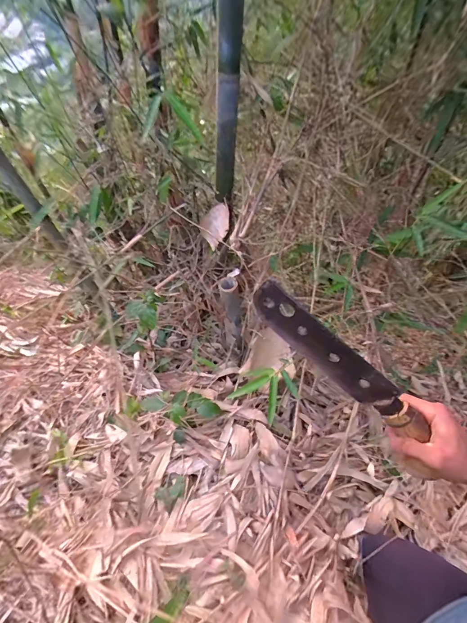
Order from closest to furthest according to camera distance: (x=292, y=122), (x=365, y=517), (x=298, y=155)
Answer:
(x=365, y=517)
(x=292, y=122)
(x=298, y=155)

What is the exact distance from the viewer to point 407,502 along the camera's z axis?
123.0cm

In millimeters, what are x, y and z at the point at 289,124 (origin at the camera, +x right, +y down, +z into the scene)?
(269, -892, 1619)

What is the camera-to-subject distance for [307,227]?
162.2 cm

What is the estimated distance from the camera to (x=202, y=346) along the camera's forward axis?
1747 millimetres

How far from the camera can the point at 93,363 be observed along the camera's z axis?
1.786 metres

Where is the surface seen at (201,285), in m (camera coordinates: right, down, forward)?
(-0.153, -0.123, 1.608)

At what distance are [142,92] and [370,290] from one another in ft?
6.016

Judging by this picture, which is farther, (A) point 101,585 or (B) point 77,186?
(B) point 77,186

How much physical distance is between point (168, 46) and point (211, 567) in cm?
285.6

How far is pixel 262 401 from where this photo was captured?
1.474m

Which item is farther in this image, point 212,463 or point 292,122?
point 292,122

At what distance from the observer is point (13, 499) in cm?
124.5

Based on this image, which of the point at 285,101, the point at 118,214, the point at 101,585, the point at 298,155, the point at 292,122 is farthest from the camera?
the point at 298,155

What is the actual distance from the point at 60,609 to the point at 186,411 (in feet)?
2.247

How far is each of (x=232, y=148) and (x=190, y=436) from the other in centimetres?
117.0

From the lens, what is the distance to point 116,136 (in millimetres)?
1915

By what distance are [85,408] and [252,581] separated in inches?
37.03

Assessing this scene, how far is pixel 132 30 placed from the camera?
201.3 centimetres

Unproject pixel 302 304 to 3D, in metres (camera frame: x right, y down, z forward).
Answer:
(0.303, -0.031, 1.490)

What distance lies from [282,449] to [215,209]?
1043 mm

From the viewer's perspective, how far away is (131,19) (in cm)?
198.7

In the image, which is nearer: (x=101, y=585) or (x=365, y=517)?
(x=101, y=585)
